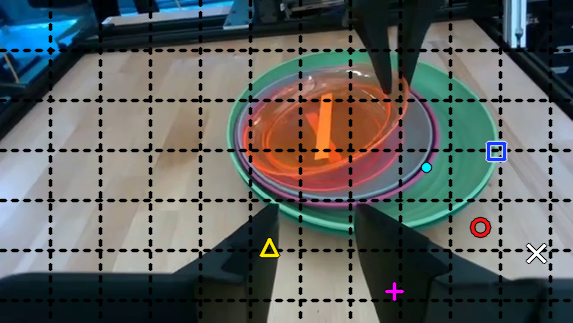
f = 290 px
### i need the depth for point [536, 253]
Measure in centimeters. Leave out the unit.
22.7

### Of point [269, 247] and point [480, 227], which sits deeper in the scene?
point [480, 227]

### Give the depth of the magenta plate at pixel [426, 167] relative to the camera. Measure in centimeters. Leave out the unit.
23.8

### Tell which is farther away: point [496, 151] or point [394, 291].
point [496, 151]

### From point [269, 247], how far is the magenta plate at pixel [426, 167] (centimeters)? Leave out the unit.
19.8

